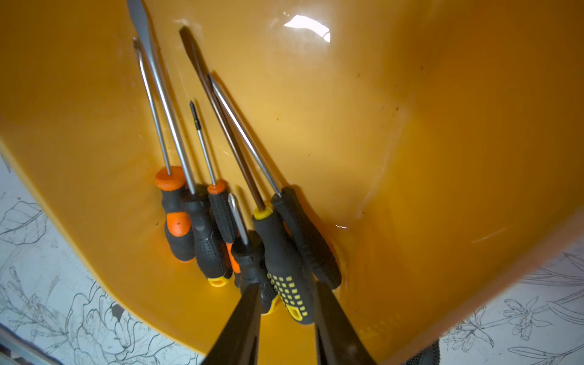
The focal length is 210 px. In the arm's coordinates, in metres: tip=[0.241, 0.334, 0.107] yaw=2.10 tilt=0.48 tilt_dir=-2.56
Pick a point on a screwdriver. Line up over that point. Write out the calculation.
Screwdriver: at (248, 251)
Spot straight below the gripper: (290, 263)
Error right in the image ≈ -0.029 m
Error up in the image ≈ 0.004 m
Image right, in the arm's axes = (cos(yaw), sin(yaw)) = (cos(2.10), sin(2.10)) = (-0.505, 0.863)
Image up, in the arm's axes = (-sin(yaw), cos(yaw)) = (-0.863, -0.505)
Move = error right × image right + error up × image up = -0.029 × (-0.505, 0.863) + 0.004 × (-0.863, -0.505) = (0.011, -0.027) m
New position = tip + move = (0.241, 0.334) + (0.011, -0.027) = (0.252, 0.307) m
Distance to move = √(0.011² + (-0.027)²) = 0.029 m
Already lined up (within 0.02 m)? 0.029 ≥ 0.02, so no
